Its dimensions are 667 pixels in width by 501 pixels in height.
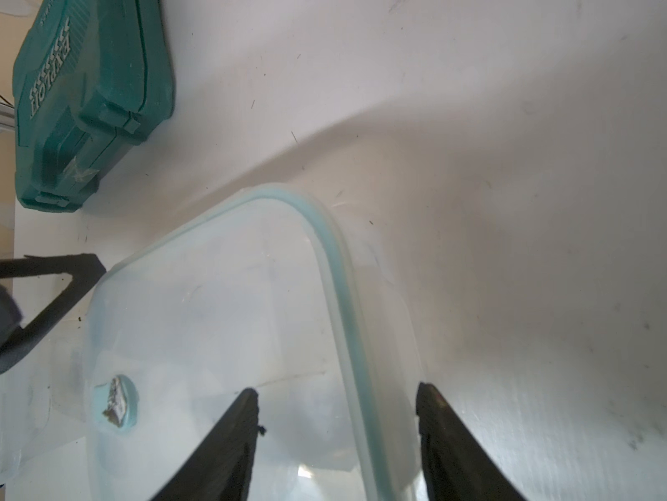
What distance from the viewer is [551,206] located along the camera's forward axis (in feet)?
0.387

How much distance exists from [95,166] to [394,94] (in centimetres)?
30.7

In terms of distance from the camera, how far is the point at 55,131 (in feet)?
0.908

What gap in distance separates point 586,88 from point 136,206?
352 millimetres

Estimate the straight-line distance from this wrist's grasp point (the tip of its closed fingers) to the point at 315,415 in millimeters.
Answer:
85

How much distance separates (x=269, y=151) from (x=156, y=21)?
7.46 inches

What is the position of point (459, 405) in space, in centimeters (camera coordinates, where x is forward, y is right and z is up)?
(13.3, 6.0, -6.8)

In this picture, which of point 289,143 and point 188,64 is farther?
point 188,64

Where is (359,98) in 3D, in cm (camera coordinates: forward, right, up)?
(16.4, 1.5, 8.4)

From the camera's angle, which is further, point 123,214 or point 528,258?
point 123,214

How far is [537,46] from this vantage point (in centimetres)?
12.2

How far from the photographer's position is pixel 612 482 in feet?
0.350

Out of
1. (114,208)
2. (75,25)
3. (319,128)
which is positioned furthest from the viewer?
(114,208)

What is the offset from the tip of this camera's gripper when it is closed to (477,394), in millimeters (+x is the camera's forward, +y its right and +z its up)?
(34, 66, -12)

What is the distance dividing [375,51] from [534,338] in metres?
0.160

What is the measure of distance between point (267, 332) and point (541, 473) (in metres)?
0.149

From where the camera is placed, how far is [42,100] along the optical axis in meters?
0.290

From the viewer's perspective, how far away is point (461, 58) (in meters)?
0.138

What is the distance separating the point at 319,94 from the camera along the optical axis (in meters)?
0.178

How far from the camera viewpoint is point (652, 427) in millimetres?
102

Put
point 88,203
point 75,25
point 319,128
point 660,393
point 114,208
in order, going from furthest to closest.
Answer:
point 88,203 > point 114,208 > point 75,25 > point 319,128 > point 660,393

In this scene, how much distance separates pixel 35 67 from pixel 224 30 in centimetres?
25.4

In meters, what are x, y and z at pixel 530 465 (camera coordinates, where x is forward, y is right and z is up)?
(0.119, 0.083, -0.084)

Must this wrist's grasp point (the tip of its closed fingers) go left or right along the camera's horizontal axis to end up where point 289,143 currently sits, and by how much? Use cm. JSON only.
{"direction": "left", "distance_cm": 3.0}

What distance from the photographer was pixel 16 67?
350 millimetres

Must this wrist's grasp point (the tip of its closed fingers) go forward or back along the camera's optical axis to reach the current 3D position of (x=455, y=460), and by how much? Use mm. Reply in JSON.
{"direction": "back", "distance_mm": 28}

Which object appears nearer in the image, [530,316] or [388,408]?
[530,316]
